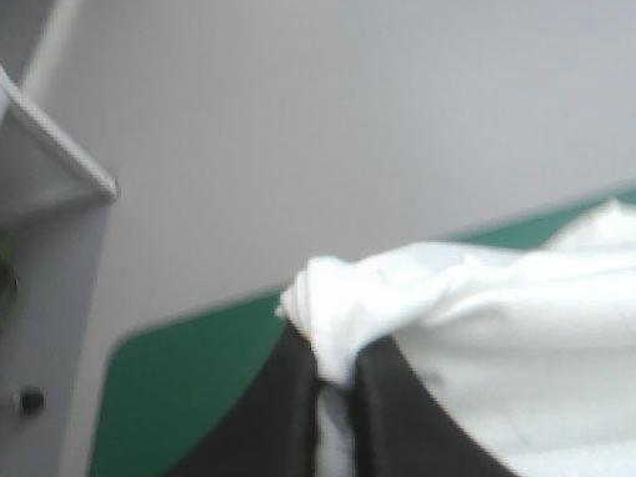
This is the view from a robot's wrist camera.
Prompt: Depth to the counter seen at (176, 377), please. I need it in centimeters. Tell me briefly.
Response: The counter seen at (176, 377) sits 62.2 cm from the camera.

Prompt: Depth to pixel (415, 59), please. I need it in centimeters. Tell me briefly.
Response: Pixel (415, 59) sits 210.6 cm from the camera.

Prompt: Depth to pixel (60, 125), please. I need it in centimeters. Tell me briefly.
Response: Pixel (60, 125) sits 283.6 cm from the camera.

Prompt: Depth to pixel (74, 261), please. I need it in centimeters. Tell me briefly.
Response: Pixel (74, 261) sits 218.8 cm from the camera.

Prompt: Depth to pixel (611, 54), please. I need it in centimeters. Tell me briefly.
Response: Pixel (611, 54) sits 173.7 cm from the camera.

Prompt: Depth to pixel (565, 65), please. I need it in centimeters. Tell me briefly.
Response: Pixel (565, 65) sits 178.3 cm from the camera.

